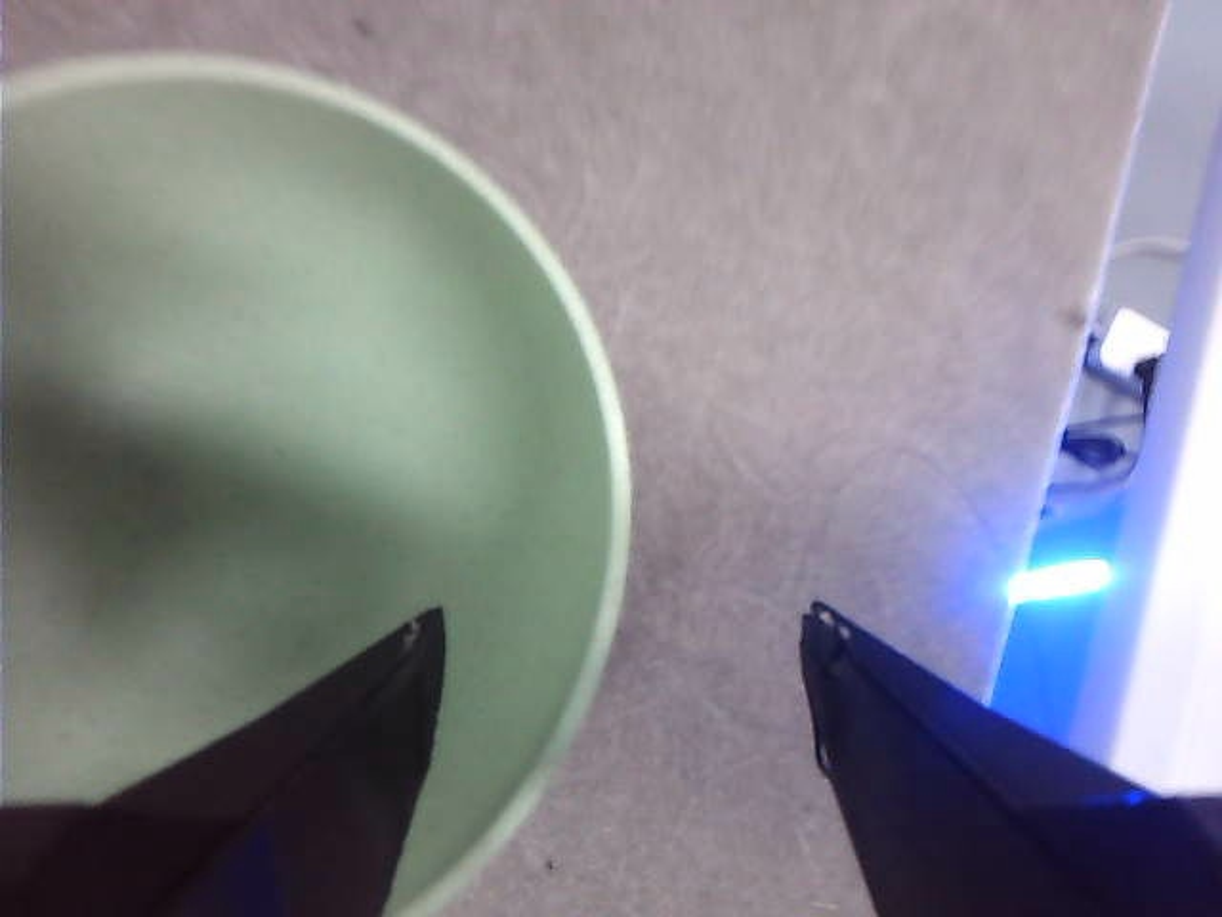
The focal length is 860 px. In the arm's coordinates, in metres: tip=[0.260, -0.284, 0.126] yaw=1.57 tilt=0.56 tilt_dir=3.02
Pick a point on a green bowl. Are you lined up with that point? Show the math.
Green bowl: pixel (312, 409)
Spot straight below the gripper: (609, 635)
Offset right in the image ~ -0.074 m
Offset up in the image ~ 0.057 m
Image right, in the arm's axes = (cos(yaw), sin(yaw)) = (cos(1.57), sin(1.57)) = (0.001, 1.000)
Image up, in the arm's axes = (-sin(yaw), cos(yaw)) = (-1.000, 0.001)
Move = offset right * image right + offset up * image up = -0.074 * (0.001, 1.000) + 0.057 * (-1.000, 0.001) = (-0.057, -0.074) m
Target = tip + move = (0.260, -0.284) + (-0.057, -0.074) = (0.203, -0.358) m
Length of the move = sqrt((-0.057)**2 + (-0.074)**2) = 0.093 m
Lined up (within 0.02 m)? 0.093 >= 0.02, so no
